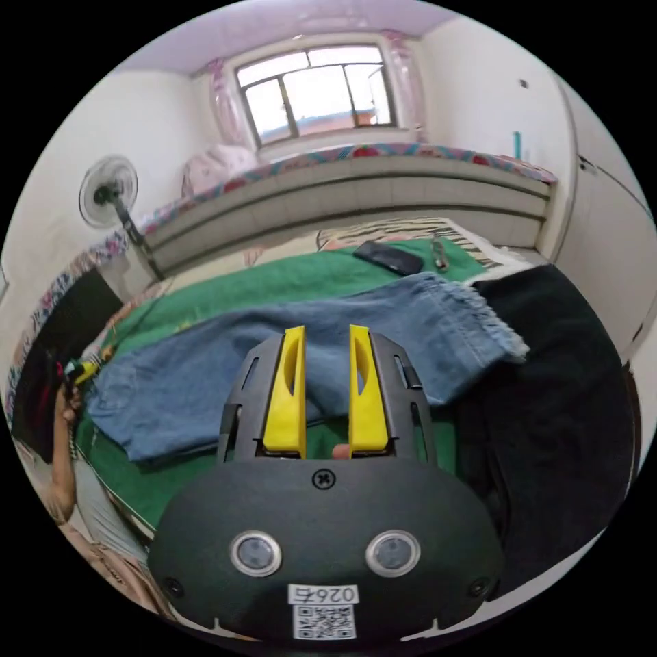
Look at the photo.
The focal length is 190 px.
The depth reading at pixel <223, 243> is 1231 mm.
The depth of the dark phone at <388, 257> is 490 mm.
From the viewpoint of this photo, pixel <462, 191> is 913 mm away.
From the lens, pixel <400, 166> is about 864 mm away.
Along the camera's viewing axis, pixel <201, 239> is 1182 mm out.
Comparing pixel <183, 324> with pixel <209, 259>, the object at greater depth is pixel <209, 259>.
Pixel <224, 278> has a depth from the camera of 603 mm.
